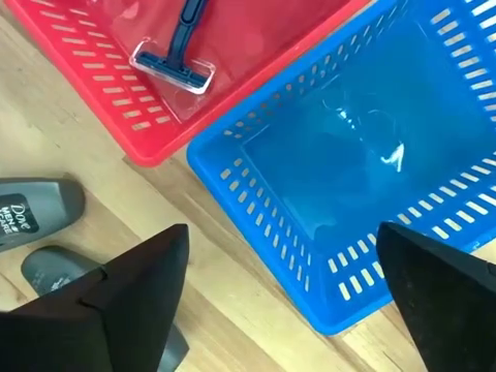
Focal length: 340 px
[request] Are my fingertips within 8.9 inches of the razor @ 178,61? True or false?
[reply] true
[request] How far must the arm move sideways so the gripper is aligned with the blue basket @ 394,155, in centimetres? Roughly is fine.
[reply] right 7 centimetres
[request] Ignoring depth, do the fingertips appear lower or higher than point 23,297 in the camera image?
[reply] higher
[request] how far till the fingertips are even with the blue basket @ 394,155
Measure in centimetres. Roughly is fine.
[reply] 10 centimetres
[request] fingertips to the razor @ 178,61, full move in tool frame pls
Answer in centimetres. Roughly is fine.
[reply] left 5 centimetres; up 6 centimetres; forward 10 centimetres
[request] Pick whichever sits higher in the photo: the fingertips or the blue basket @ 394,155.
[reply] the blue basket @ 394,155
